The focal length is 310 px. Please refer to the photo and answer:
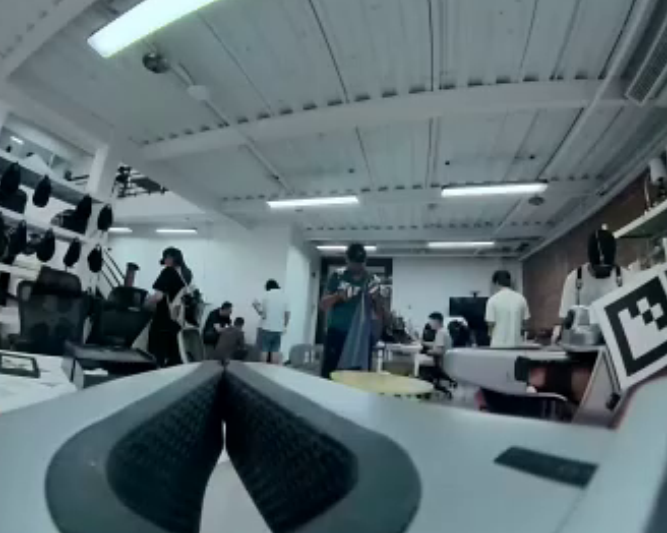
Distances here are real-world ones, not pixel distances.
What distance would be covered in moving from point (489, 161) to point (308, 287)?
383.2 centimetres

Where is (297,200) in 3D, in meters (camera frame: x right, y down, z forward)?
(-0.429, -0.836, 3.895)

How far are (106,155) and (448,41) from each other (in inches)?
137.84

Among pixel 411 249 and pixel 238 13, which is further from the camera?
pixel 411 249

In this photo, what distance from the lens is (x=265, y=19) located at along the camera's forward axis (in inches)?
64.10

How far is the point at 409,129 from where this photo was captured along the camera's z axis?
9.908 ft

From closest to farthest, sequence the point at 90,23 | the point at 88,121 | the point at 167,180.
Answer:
the point at 90,23
the point at 88,121
the point at 167,180

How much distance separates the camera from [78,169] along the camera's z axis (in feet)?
17.016

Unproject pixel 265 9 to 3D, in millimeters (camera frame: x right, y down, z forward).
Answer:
(-317, -1645, 1543)

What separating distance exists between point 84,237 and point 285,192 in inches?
123.29

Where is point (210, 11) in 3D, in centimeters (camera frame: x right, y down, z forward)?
(-68.5, -167.6, 147.7)

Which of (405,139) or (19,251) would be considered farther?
(405,139)

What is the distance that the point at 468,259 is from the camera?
21.673 ft

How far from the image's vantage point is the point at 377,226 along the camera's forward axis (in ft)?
19.835

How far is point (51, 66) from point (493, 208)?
6274 mm

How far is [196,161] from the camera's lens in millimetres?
3633

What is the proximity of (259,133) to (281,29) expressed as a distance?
117.7cm

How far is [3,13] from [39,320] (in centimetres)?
243.2

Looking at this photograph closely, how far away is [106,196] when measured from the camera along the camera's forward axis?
8.935ft

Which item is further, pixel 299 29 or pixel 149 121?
pixel 149 121

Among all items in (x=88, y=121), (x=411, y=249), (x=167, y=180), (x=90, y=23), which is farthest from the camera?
(x=411, y=249)

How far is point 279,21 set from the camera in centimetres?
166.0

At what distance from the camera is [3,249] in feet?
4.478
